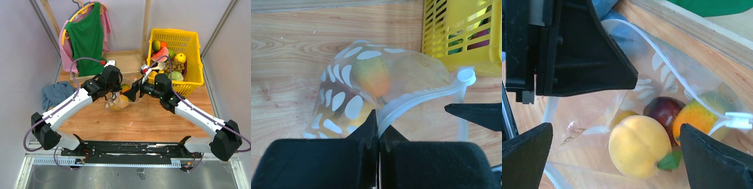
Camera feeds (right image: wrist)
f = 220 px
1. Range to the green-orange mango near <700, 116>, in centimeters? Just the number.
25.9
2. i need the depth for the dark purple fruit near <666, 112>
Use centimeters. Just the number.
29.3
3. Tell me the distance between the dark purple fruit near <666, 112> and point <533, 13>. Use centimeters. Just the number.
21.8
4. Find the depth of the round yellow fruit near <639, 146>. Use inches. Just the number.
10.1
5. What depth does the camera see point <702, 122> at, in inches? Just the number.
10.1
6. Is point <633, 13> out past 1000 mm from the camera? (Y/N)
N.
